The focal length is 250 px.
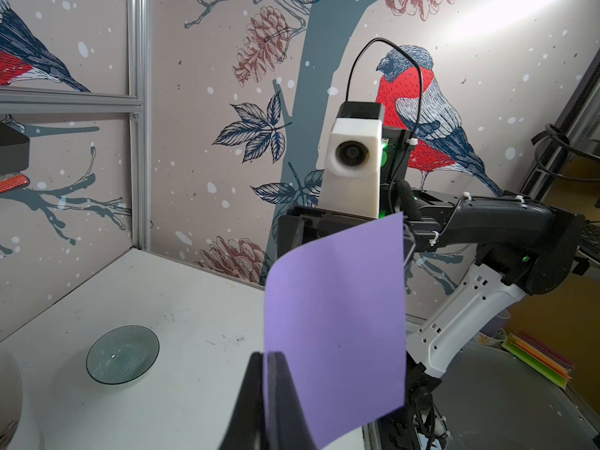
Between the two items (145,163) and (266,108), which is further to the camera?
(145,163)

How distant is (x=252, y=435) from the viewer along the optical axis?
6.1 cm

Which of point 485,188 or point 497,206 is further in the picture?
point 485,188

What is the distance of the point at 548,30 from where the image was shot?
0.569m

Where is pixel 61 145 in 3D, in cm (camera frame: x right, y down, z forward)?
(-53.2, -16.6, 50.2)

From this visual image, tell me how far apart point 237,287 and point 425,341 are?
488 millimetres

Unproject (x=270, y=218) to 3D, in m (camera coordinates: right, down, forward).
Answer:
(-0.092, -0.019, 0.765)

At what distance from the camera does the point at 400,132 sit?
27.4 centimetres

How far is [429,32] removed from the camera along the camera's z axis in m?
0.578

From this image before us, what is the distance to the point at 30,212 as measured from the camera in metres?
0.468

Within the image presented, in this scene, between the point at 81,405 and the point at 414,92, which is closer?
the point at 81,405

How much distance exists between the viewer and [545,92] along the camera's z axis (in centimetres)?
60.9

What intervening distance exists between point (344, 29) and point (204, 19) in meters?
0.336

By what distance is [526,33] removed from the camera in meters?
0.572

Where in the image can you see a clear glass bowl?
(123,360)

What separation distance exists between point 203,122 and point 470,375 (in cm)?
93.6

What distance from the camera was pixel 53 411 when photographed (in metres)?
0.368

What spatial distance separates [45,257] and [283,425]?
739 millimetres
